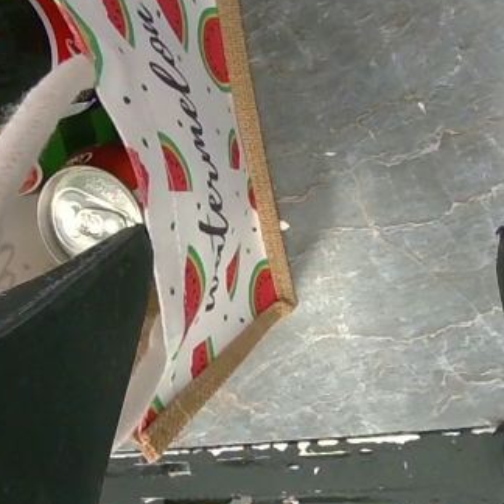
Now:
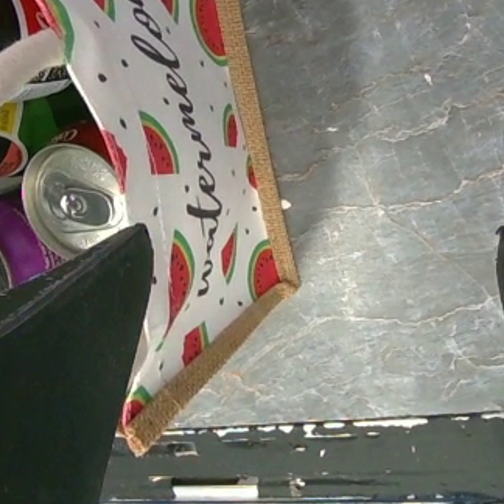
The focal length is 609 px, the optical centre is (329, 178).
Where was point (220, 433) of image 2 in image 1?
[214, 452]
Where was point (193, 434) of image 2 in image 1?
[188, 454]
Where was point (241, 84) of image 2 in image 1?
[244, 110]
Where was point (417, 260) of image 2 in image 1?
[410, 279]
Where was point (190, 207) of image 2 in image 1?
[202, 224]
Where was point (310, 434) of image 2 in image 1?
[304, 452]
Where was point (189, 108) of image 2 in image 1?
[199, 130]
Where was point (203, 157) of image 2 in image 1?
[211, 177]
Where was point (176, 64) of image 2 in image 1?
[187, 90]
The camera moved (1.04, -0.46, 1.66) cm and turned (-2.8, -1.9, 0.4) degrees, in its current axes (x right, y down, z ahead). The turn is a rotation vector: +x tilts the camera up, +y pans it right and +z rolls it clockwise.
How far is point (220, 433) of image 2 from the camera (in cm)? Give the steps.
Same point in image 1: (214, 452)
Lens distortion: small
Without the rotation = (214, 452) rotated by (2.8, 1.9, -0.4) degrees = (239, 416)
Parallax in x = 239 − 220 = 19 px
Pixels from centre = 239 − 329 = -90 px
Depth = (focal length × move right − pixels from centre × move ahead) / parallax = (609 × 1.04 − (-90) × 1.66) / 19 = (633.36 − (-149.4)) / 19 = 782.76 / 19 = 41.2 cm
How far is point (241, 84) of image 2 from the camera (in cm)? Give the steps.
Same point in image 1: (244, 110)
Lens distortion: small
Without the rotation = (244, 110) rotated by (2.8, 1.9, -0.4) degrees = (263, 81)
Parallax in x = 263 − 241 = 22 px
Pixels from centre = 263 − 329 = -66 px
Depth = (focal length × move right − pixels from centre × move ahead) / parallax = (609 × 1.04 − (-66) × 1.66) / 22 = (633.36 − (-109.56)) / 22 = 742.92 / 22 = 33.8 cm
